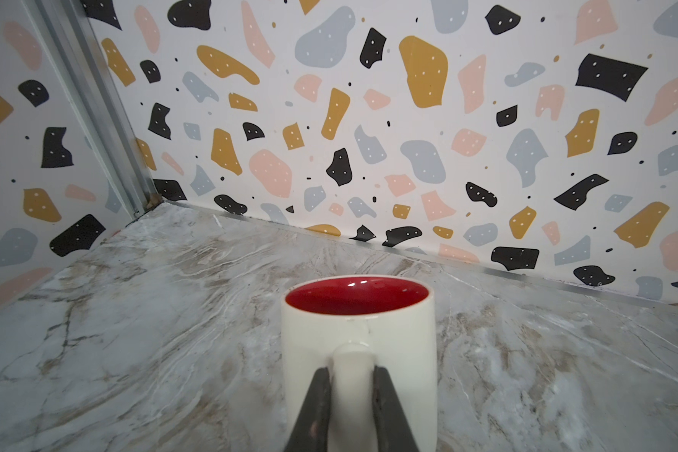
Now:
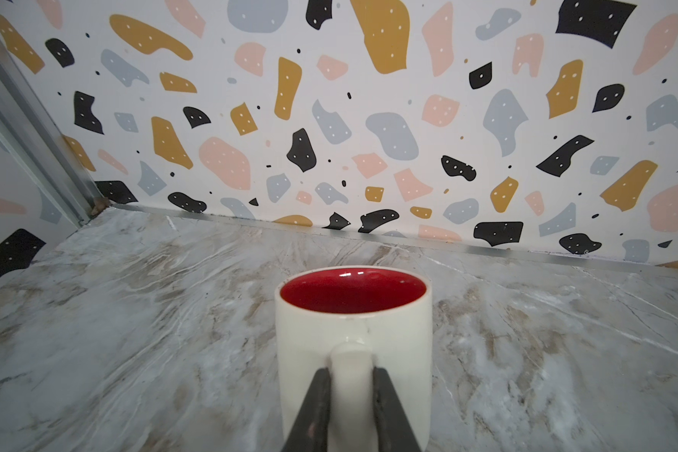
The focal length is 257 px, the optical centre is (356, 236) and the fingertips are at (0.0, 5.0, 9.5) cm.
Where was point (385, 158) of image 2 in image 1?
[415, 180]
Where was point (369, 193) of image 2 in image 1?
[396, 210]
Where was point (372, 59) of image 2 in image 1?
[412, 95]
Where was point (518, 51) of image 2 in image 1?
[541, 98]
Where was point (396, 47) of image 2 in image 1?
[434, 87]
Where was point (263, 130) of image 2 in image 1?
[308, 147]
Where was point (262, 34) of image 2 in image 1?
[320, 69]
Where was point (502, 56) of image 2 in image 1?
[526, 100]
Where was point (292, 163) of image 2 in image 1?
[330, 178]
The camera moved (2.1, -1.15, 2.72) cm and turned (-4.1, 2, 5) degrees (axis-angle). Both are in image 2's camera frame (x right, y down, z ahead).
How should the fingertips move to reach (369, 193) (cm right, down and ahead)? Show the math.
Same point in image 1: (396, 210)
Lens distortion: small
With the camera's turn undone = (396, 210) rotated by (4.1, -2, -5) degrees = (384, 188)
Parallax in x = 384 − 369 = 15 px
Pixels from centre = 384 − 356 = 28 px
Depth = (focal length × move right − pixels from centre × move ahead) ÷ parallax = (257 × 2.1 − 28 × 2.72) ÷ 15 = (539.7 − 76.16) ÷ 15 = 463.54 ÷ 15 = 30.9 cm
Right of the camera ≈ 1.6 cm
Down from the camera ≈ -4.8 cm
Offset = (right, down, depth) − fingertips = (1.6, -4.8, 30.9) − (0.0, 5.0, 9.5) = (1.6, -9.8, 21.4) cm
If I closed now, would that point be between the fingertips? no
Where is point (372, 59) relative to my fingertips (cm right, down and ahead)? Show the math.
Same point in image 1: (412, 95)
Lens distortion: small
With the camera's turn undone = (412, 95) rotated by (4.1, -2, -5) degrees = (391, 67)
Parallax in x = 391 − 372 = 19 px
Pixels from centre = 391 − 356 = 35 px
Depth = (focal length × move right − pixels from centre × move ahead) ÷ parallax = (257 × 2.1 − 35 × 2.72) ÷ 19 = (539.7 − 95.2) ÷ 19 = 444.5 ÷ 19 = 23.4 cm
Right of the camera ≈ 1.5 cm
Down from the camera ≈ -15.1 cm
Offset = (right, down, depth) − fingertips = (1.5, -15.1, 23.4) − (0.0, 5.0, 9.5) = (1.5, -20.1, 13.9) cm
If I closed now, would that point be between the fingertips? no
